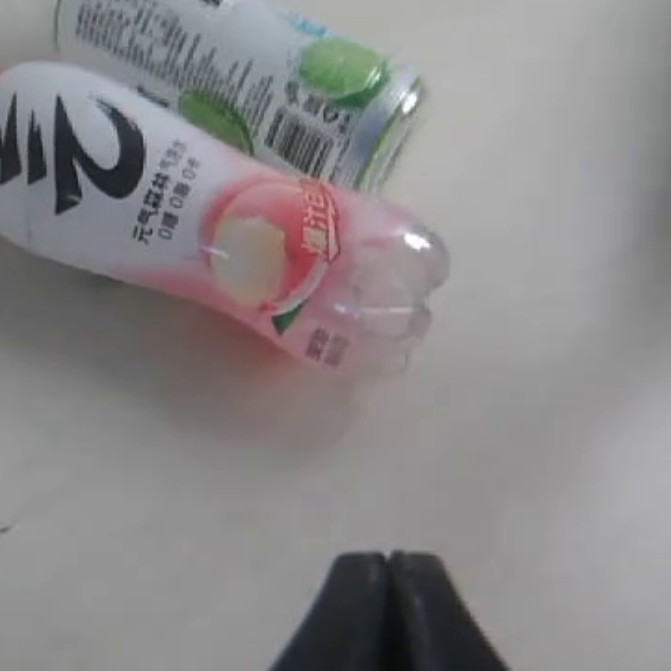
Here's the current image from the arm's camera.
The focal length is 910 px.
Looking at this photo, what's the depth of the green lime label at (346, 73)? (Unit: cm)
It's 34.8 centimeters away.
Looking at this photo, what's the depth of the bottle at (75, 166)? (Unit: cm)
It's 30.4 centimeters away.
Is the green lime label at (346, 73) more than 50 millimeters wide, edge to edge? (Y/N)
N
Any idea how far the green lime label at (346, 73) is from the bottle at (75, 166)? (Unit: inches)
Just about 4.3 inches.
